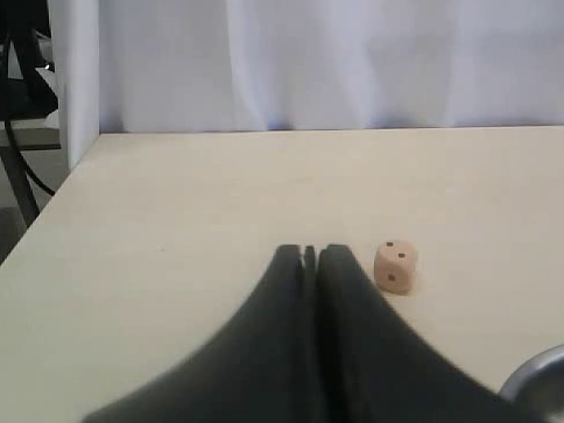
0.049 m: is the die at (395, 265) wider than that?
nope

